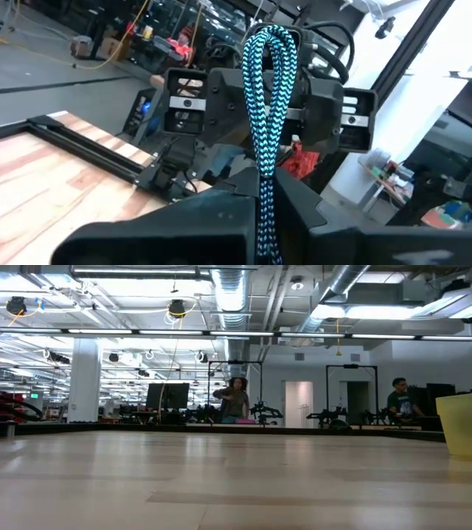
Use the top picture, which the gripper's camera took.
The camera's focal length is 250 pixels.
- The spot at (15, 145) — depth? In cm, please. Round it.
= 59
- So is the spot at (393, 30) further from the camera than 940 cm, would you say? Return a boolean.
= false
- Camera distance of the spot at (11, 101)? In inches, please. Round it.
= 89
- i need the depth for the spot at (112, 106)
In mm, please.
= 3241
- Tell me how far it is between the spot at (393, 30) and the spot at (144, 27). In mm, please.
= 3978
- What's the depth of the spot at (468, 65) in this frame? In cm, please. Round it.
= 336
